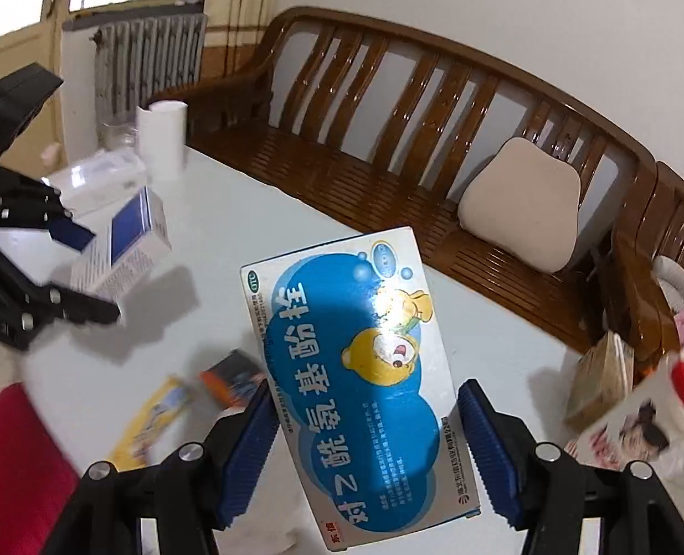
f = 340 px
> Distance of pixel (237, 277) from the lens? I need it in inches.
Estimated at 15.5 inches.
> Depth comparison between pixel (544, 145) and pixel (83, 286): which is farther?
Pixel (544, 145) is further.
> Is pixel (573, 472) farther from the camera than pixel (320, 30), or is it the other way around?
Pixel (320, 30) is the more distant one.
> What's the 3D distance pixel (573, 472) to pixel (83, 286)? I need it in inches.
Approximately 8.8 inches.
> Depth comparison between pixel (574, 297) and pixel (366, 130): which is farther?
Pixel (366, 130), by depth.
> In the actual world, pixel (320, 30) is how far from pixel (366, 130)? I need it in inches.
20.0 inches
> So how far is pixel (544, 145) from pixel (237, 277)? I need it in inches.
Somewhere around 45.1 inches.
